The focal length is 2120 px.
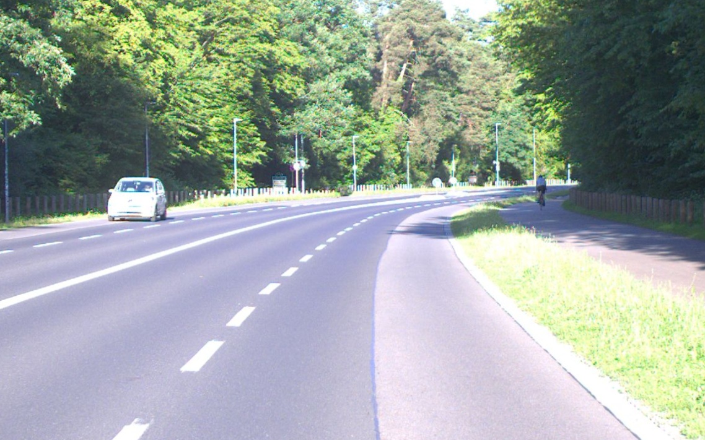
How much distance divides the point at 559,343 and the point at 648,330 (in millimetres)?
852

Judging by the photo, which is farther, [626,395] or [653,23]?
[653,23]

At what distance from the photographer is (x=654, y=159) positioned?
2846 inches

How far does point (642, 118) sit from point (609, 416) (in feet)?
183

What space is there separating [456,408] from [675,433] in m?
1.74

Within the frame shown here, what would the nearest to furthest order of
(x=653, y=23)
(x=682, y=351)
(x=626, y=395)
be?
(x=626, y=395) < (x=682, y=351) < (x=653, y=23)

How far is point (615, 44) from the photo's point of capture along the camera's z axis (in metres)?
65.7

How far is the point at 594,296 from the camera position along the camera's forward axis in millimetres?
25060

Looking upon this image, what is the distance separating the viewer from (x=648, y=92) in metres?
77.7

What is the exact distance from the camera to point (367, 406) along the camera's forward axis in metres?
14.0

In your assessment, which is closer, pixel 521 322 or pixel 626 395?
pixel 626 395

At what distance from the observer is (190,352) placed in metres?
17.8

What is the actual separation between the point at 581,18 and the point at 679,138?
11151 mm

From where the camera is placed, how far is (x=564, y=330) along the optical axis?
21.3 m

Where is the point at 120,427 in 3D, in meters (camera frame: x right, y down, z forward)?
(-1.37, 1.22, 12.54)

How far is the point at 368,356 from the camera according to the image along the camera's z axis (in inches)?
700

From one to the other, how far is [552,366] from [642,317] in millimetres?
4833

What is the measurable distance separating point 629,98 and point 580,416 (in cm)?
6459

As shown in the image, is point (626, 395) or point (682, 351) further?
point (682, 351)

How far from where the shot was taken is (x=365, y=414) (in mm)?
13461

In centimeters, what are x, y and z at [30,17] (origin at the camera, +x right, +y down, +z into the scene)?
(-991, -618, 6508)

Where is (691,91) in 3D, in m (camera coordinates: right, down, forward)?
(10.53, -3.98, 65.92)

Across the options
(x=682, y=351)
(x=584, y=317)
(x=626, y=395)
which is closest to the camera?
(x=626, y=395)
